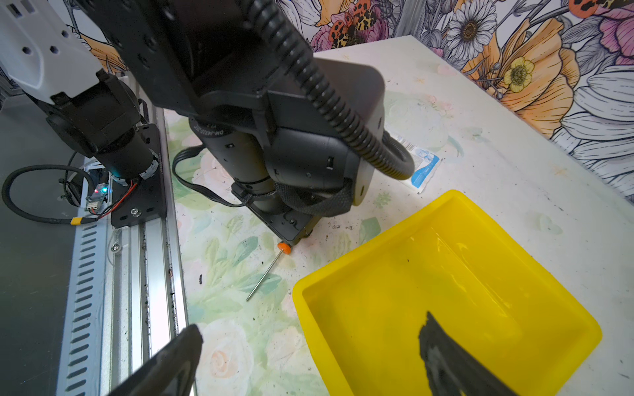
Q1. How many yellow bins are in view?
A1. One

Q2. What's the range from the camera to the point at (88, 267) (cm)?
A2. It's roughly 29.0 centimeters from the lens.

Q3. The point at (229, 360) and the point at (369, 89): which of them is farther from the lens?
A3. The farther one is the point at (229, 360).

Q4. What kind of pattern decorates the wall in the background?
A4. Large colourful flowers

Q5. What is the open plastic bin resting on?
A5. It is resting on a table with a faint floral pattern.

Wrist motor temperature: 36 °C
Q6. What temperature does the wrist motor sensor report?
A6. 36 °C

Q7. Depth to the screwdriver near (266, 274), please. Report lengths in cm.
A7. Roughly 29.4 centimeters.

Q8. What's the 3D distance the screwdriver near (266, 274) to the point at (79, 338) (cm)?
A8. Roughly 21.6 centimeters in a straight line.

